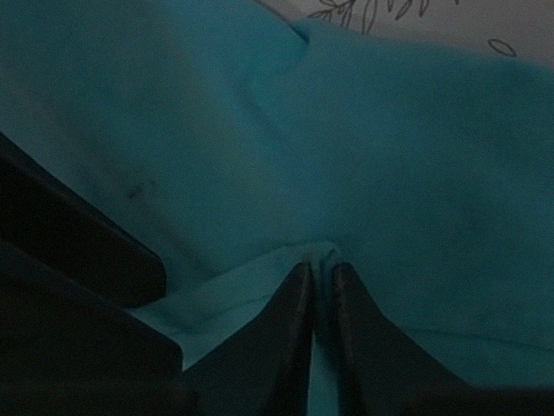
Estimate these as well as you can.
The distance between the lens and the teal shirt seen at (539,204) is 5.4 inches.
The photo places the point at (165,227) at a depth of 6.8 inches.
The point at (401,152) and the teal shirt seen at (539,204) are 1.3 inches apart.
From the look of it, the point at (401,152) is 5.8 inches from the camera.
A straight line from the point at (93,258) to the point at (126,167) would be 1.1 inches long.
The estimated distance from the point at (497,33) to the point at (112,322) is 4.1 inches.
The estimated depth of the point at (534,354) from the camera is 5.5 inches.
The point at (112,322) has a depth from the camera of 5.1 inches.
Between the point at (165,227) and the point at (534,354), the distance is 3.8 inches.
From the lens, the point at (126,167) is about 6.9 inches away.
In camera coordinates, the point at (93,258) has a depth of 6.3 inches.
